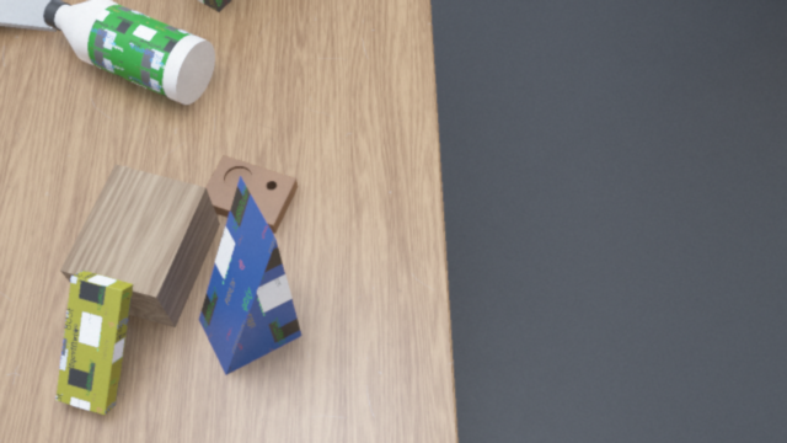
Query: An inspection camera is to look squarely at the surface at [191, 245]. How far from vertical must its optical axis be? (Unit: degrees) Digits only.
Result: 90
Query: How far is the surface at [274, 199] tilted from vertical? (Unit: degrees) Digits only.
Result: 90
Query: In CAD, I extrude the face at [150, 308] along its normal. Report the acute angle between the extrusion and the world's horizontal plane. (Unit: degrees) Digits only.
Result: 0
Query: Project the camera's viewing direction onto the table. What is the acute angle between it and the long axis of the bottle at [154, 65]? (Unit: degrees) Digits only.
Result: 64
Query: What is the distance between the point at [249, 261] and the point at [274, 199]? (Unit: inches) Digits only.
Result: 6.8
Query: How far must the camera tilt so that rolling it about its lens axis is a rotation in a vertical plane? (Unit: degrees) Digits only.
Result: 62
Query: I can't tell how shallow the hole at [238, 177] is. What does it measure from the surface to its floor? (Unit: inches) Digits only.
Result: 0.2
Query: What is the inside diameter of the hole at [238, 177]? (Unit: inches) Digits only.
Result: 1.1
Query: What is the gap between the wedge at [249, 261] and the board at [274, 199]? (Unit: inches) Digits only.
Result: 2.0
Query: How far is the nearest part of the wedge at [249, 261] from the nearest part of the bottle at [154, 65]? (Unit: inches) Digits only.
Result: 8.3
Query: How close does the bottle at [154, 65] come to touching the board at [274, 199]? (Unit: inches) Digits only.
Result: 2.9
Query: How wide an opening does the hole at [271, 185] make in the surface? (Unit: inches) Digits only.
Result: 0.4
